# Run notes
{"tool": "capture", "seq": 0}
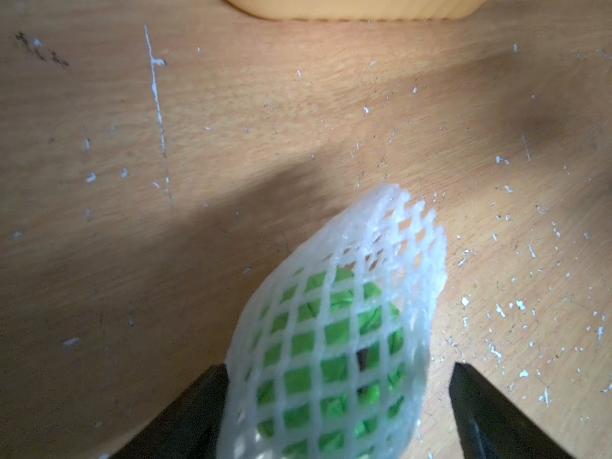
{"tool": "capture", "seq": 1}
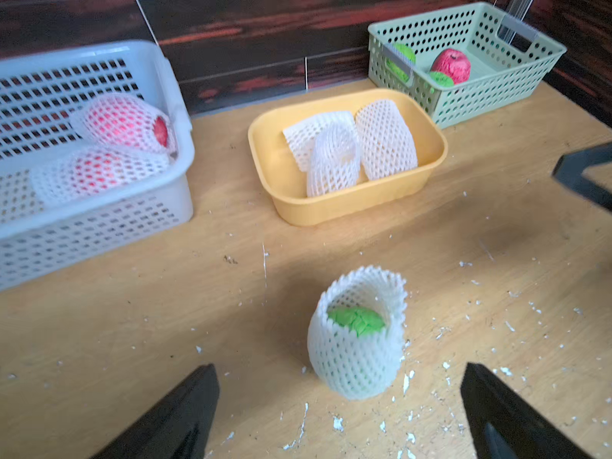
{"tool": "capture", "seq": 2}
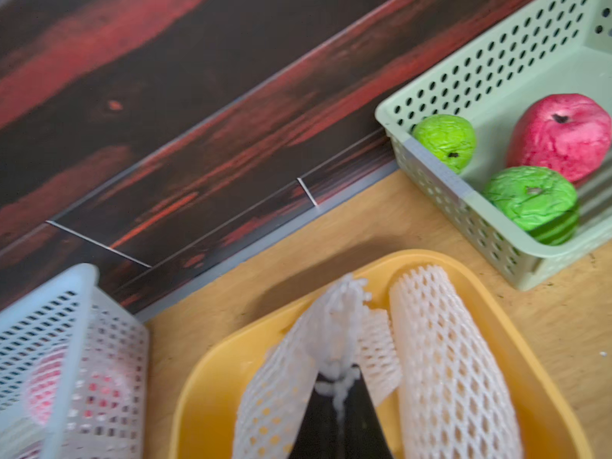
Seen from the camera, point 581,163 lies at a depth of seventeen centimetres.
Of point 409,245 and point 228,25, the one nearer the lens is point 228,25.
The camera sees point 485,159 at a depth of twenty-six centimetres.
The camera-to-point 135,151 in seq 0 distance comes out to thirteen centimetres.
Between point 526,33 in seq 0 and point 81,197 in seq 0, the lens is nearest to point 81,197 in seq 0.
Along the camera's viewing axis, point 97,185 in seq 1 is thirty centimetres out.
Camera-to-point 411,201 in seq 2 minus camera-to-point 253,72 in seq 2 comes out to five centimetres.
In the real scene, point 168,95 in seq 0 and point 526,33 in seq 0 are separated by thirty-two centimetres, point to point.
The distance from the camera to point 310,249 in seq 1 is thirty-two centimetres.
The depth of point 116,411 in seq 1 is twenty-five centimetres.
